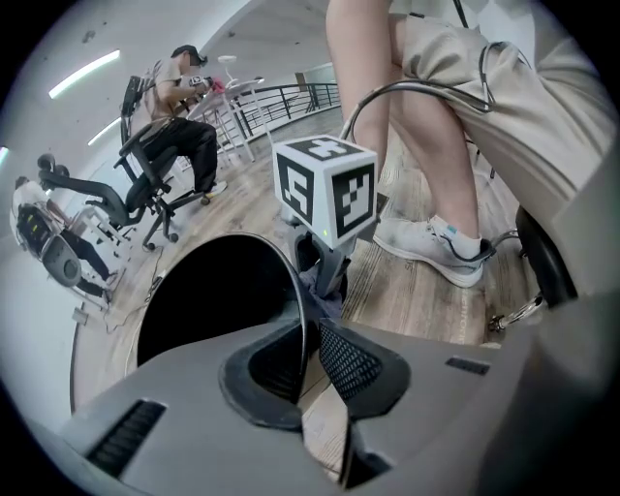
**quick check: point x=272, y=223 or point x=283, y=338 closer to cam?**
Point x=283, y=338 is in front.

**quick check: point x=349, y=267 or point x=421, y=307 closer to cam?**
Point x=421, y=307 is in front.

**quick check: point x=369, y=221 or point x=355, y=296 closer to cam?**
Point x=369, y=221 is in front.

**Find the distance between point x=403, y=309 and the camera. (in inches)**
Depth: 10.9 in.

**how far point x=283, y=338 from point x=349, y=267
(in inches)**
Just about 12.4 in.

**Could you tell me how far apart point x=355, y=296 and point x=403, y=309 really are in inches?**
My estimate is 4.4 in.

